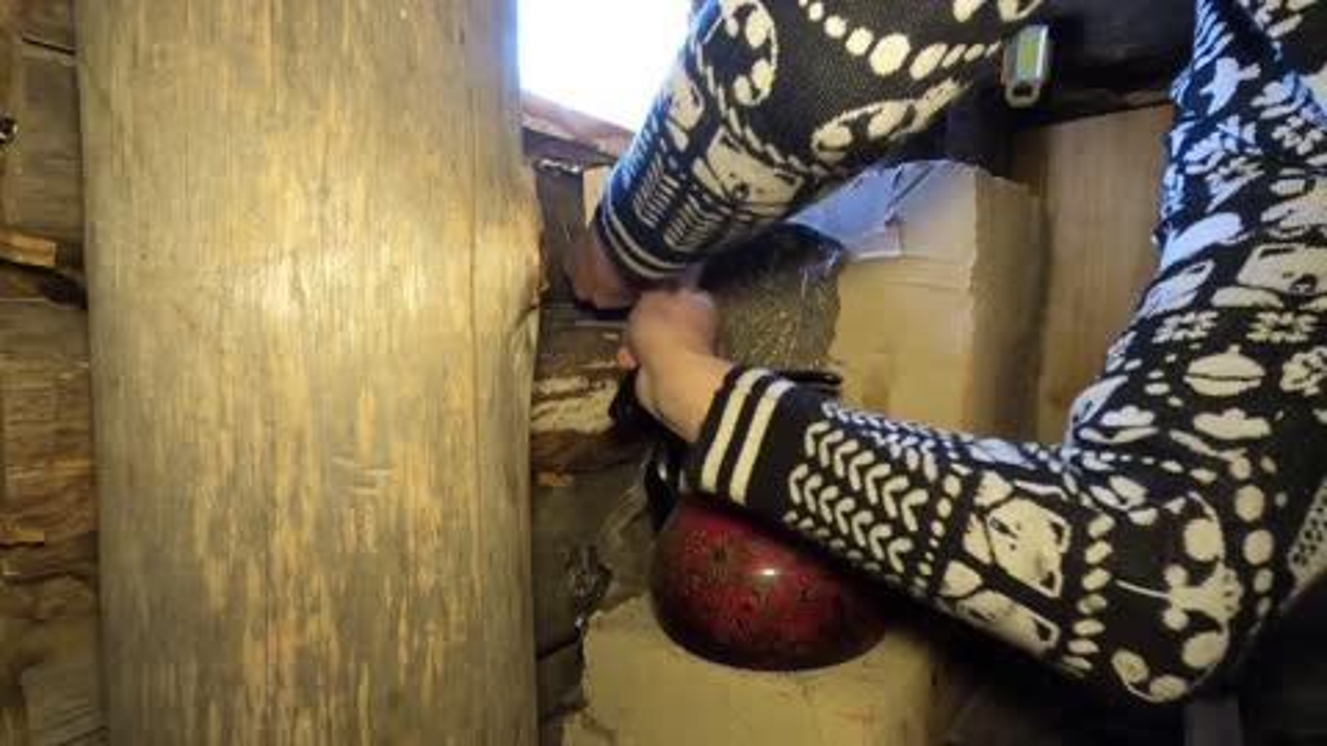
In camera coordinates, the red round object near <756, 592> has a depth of 776 millimeters.
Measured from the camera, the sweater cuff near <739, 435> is 633 millimeters away.
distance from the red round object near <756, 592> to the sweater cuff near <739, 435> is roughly 200 millimeters
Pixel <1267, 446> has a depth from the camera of 573 millimeters.
